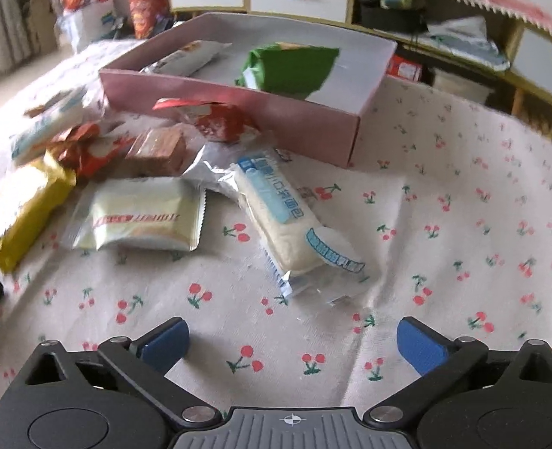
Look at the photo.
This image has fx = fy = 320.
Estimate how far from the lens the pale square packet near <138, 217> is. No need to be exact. That's 18 cm.
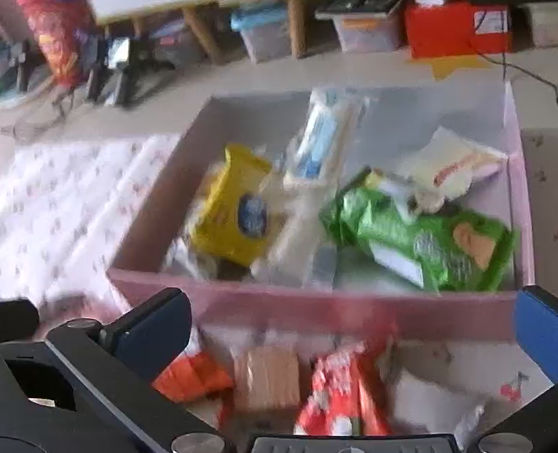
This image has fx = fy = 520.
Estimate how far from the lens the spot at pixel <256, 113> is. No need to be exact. That's 43 cm.
